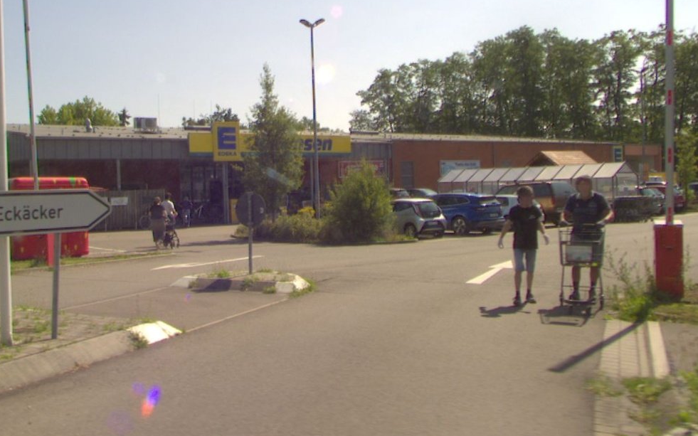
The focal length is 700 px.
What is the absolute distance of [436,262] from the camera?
55.7 ft

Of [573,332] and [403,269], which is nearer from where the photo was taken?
[573,332]

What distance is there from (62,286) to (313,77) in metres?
17.1

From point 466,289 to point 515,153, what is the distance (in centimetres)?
5698

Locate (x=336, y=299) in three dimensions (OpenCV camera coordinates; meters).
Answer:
(-0.22, 1.17, 10.65)

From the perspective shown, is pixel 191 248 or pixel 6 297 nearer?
pixel 6 297

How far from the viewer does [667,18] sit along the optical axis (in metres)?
10.6

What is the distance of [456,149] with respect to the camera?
6138 centimetres

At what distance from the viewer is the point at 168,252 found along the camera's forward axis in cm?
1938

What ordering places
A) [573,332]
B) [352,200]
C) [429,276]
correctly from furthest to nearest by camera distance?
1. [352,200]
2. [429,276]
3. [573,332]

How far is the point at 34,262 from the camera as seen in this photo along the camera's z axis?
1655cm

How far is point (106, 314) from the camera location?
7759 millimetres

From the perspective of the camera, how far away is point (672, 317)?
946 centimetres

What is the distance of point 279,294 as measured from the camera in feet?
36.3

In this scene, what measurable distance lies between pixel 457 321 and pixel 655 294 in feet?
11.7

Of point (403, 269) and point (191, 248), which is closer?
point (403, 269)

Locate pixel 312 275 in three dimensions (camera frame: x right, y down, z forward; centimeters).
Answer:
(-72, 106, 1361)

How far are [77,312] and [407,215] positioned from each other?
61.2ft

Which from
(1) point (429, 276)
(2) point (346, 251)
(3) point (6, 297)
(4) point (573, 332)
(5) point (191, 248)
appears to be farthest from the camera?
(5) point (191, 248)

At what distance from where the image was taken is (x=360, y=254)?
770 inches

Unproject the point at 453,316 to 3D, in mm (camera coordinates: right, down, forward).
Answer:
(1315, 1217, 9478)

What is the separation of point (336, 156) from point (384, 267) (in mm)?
28994

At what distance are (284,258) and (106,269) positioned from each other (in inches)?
200
